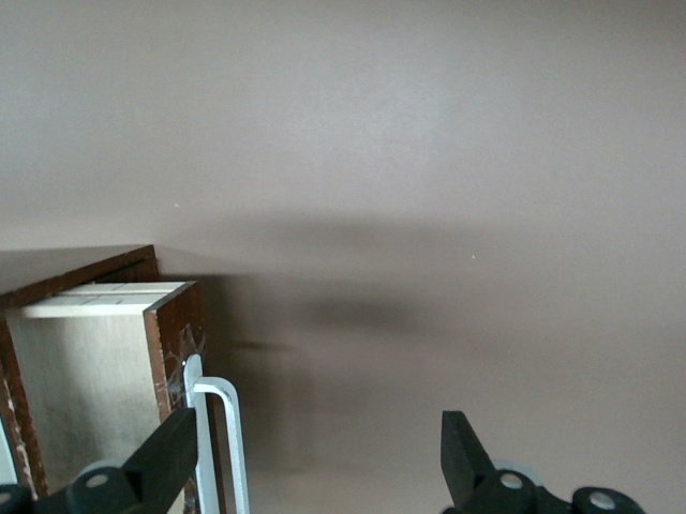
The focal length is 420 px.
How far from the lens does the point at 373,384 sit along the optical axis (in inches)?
19.59

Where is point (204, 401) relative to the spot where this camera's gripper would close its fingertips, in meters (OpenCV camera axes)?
(-0.112, 0.069, 0.200)

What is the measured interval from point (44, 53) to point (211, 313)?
322 millimetres

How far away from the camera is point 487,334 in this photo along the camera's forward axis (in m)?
0.472

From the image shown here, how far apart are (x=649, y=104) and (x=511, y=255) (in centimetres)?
19.2

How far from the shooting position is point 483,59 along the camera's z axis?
40.2cm

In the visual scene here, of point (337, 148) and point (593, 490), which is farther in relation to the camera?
point (337, 148)

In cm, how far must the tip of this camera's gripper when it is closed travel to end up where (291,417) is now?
38.4

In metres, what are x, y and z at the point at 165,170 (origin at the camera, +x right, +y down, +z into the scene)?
(-0.197, -0.101, 0.450)

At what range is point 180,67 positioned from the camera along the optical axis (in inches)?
16.63

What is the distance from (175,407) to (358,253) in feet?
0.772

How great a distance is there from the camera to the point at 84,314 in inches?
12.34

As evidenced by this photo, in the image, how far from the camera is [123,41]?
0.420 meters

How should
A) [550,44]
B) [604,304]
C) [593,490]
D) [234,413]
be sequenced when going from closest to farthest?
[593,490] → [234,413] → [550,44] → [604,304]

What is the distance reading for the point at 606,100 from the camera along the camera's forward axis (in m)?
0.403

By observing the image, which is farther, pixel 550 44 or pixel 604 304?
pixel 604 304

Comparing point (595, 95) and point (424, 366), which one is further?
point (424, 366)

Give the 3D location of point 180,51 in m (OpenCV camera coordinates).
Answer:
(-0.168, -0.214, 0.419)

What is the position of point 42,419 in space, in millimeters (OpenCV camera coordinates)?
(-295, 152, 401)

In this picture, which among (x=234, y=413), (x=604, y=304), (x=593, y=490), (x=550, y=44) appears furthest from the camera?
(x=604, y=304)

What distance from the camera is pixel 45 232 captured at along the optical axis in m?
0.479

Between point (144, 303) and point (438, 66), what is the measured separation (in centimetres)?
34.3

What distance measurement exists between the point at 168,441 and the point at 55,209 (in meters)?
0.461

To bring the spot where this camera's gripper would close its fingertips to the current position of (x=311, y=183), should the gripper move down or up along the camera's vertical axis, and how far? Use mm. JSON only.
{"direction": "up", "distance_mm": 137}

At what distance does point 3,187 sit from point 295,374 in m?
0.394

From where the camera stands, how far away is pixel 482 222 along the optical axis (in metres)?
0.440

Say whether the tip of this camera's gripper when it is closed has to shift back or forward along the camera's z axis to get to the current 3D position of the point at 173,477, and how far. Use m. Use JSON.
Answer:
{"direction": "back", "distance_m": 0.038}
